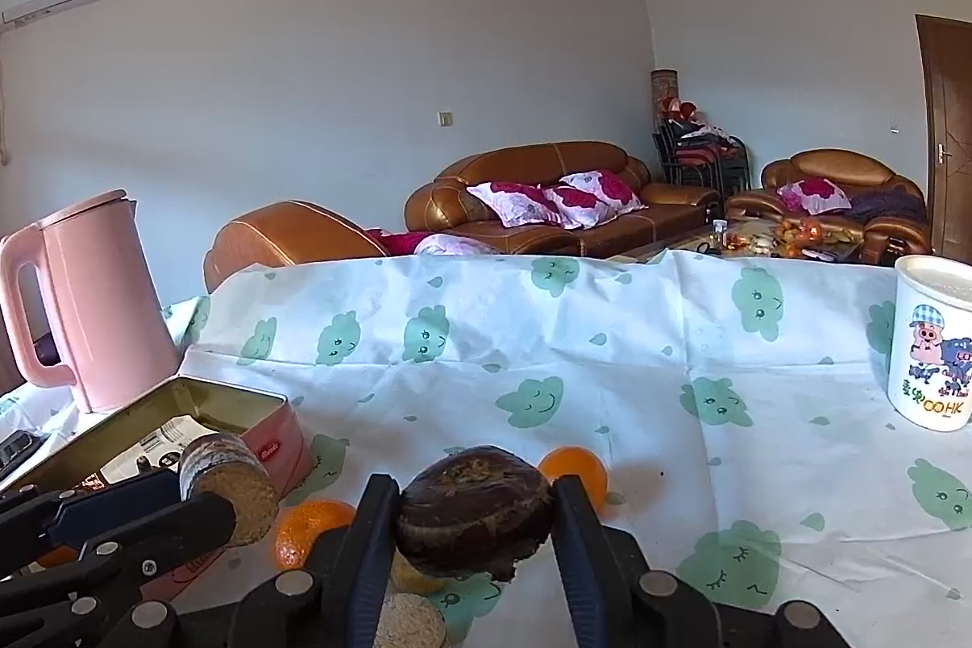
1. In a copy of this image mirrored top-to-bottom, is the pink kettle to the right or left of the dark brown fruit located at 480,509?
left
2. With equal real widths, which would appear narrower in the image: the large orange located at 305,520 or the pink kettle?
the pink kettle
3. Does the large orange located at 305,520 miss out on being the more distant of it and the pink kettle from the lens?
yes
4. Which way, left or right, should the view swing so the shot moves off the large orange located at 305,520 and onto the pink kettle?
left
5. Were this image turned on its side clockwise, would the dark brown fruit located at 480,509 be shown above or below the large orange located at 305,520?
below
